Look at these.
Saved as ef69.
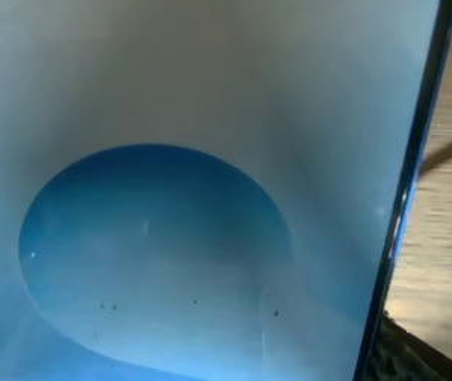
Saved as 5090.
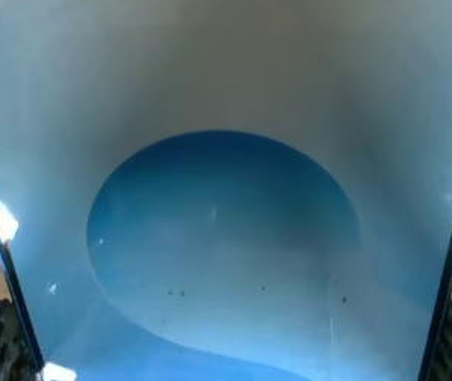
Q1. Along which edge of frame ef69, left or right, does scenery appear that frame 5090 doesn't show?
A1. right

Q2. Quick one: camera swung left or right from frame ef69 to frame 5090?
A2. left

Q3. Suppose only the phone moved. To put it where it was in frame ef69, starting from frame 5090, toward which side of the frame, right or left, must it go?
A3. left

